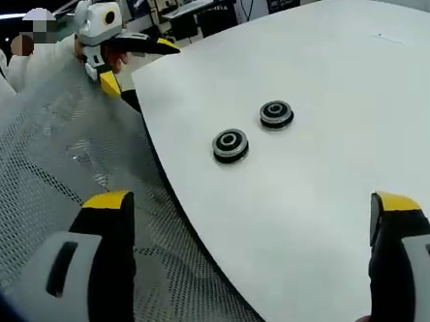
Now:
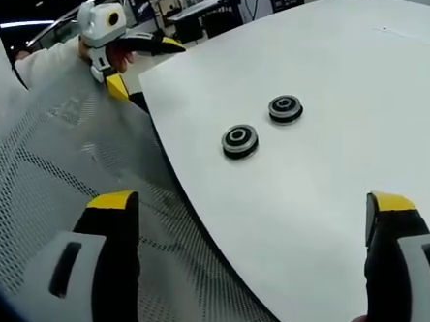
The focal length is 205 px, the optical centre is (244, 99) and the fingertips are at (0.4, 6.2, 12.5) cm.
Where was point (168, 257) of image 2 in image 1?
[157, 257]
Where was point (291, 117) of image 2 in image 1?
[282, 123]
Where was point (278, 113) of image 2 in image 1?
[269, 119]
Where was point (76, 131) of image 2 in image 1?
[69, 128]
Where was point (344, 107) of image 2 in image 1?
[335, 114]
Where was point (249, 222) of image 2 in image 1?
[239, 226]
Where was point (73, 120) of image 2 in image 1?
[67, 117]
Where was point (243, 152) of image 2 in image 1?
[234, 156]
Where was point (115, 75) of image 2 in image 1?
[109, 72]
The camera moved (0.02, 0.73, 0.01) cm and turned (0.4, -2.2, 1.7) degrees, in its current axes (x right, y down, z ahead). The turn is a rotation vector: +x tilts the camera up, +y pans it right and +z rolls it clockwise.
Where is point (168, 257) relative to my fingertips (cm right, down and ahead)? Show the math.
Same point in image 1: (157, 257)
Lens distortion: too large to triangulate
Depth ≈ 13.2 cm
Right of the camera ≈ -6.7 cm
Down from the camera ≈ 14.1 cm
Offset = (right, down, depth) - fingertips = (-6.7, 14.1, 13.2) - (0.4, 6.2, 12.5) = (-7.1, 7.9, 0.7) cm
Is that point where the fingertips would close? no
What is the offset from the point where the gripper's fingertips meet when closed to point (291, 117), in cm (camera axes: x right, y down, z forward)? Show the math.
Same point in image 1: (282, 123)
Lens distortion: small
Without the rotation = (282, 123) rotated by (-0.4, 2.2, -1.7) degrees = (291, 123)
Parallax in y = 123 - 117 = 6 px, too small to triangulate
Depth ≈ 24.9 cm
Right of the camera ≈ 5.9 cm
Down from the camera ≈ 2.3 cm
Offset = (right, down, depth) - fingertips = (5.9, 2.3, 24.9) - (0.4, 6.2, 12.5) = (5.5, -3.9, 12.4) cm
Is that point where the fingertips would close? no
